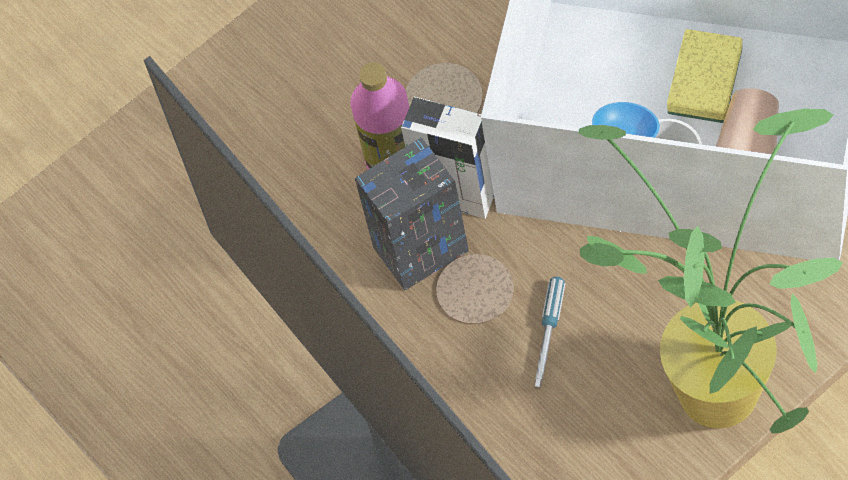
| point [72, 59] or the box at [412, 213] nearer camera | box at [412, 213] |
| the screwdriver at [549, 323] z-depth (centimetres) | 283 |
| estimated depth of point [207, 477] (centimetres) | 281 |
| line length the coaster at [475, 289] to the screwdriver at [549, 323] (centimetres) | 10 |
